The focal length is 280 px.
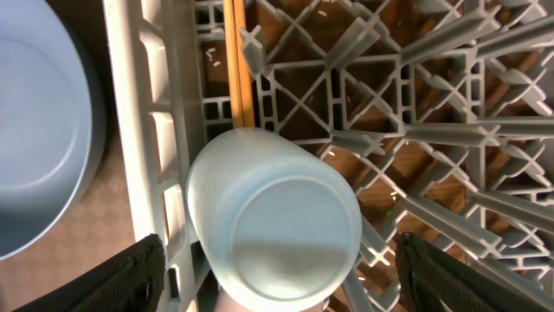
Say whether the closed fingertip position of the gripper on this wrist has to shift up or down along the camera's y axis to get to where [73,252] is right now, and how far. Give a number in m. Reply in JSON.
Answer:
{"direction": "down", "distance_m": 0.046}

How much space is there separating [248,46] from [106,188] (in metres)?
0.17

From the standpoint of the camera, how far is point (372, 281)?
22.7 centimetres

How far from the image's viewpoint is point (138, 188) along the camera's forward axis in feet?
0.41

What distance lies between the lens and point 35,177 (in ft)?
0.72

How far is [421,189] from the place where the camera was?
20.8 cm

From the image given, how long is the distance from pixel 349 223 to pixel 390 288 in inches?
5.95

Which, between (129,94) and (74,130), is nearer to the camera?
(129,94)

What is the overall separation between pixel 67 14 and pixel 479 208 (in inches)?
13.35

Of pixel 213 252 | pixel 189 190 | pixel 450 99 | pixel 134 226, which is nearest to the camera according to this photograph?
pixel 213 252

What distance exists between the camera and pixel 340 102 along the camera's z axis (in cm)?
20.0

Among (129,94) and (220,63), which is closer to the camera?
(129,94)

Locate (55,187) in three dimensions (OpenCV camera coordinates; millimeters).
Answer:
(-173, 26, 220)

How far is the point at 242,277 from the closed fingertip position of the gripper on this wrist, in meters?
0.01

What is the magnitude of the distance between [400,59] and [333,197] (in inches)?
5.53

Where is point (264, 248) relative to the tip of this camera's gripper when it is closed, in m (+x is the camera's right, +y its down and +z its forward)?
(-0.003, -0.002, 0.004)

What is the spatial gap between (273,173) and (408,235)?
48mm

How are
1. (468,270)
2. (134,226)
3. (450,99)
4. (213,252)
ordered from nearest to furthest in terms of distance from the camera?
(468,270) → (213,252) → (134,226) → (450,99)

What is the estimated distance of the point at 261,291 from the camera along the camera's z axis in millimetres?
98

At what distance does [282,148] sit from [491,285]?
77 mm

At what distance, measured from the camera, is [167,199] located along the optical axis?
6.44 inches

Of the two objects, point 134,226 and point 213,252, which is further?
point 134,226

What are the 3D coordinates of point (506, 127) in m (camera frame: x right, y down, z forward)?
(0.145, -0.017, 0.174)

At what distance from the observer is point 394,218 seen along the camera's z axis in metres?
0.21

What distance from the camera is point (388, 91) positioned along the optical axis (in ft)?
0.66

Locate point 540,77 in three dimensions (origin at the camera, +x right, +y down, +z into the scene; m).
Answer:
(0.179, -0.052, 0.187)

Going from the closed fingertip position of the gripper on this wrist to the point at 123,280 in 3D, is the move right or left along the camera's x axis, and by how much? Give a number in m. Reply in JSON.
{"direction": "left", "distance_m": 0.038}
